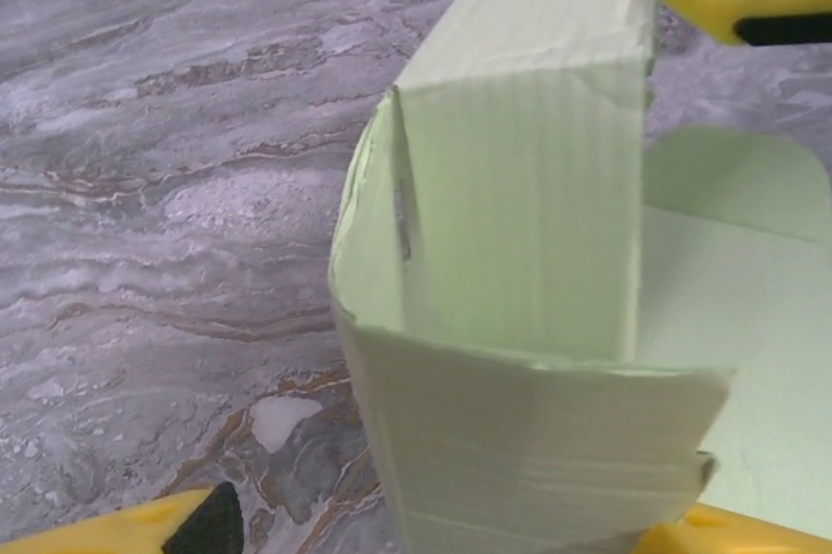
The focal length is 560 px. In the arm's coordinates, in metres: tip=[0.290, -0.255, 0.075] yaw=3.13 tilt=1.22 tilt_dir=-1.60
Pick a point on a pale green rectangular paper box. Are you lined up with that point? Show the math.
Pale green rectangular paper box: at (542, 382)
Going straight down, the gripper lands at: (423, 521)
Error right in the image ≈ 0.012 m
Error up in the image ≈ -0.003 m
Image right, in the arm's axes = (cos(yaw), sin(yaw)) = (cos(3.13), sin(3.13)) = (-1.000, 0.012)
Image up, in the arm's axes = (-sin(yaw), cos(yaw)) = (-0.012, -1.000)
Move = error right × image right + error up × image up = 0.012 × (-1.000, 0.012) + (-0.003) × (-0.012, -1.000) = (-0.012, 0.003) m
Goal = tip + move = (0.290, -0.255) + (-0.012, 0.003) = (0.278, -0.252) m
Distance to move = √((-0.012)² + 0.003²) = 0.012 m
Lined up (within 0.02 m)? 0.012 < 0.02, so yes
